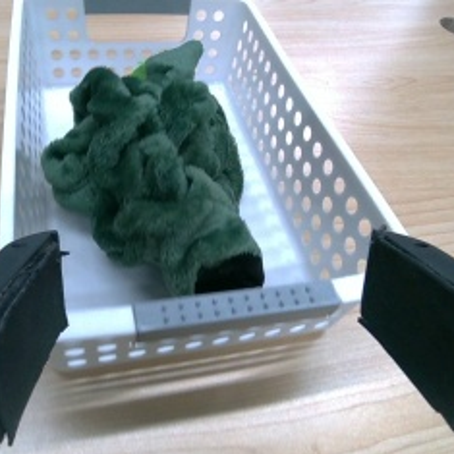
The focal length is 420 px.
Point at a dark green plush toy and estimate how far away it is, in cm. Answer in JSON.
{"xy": [143, 167], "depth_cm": 19.6}
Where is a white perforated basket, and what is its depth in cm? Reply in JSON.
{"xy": [313, 205], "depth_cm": 24.6}
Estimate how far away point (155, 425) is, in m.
0.197
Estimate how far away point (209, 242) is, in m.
0.190
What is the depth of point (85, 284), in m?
0.235
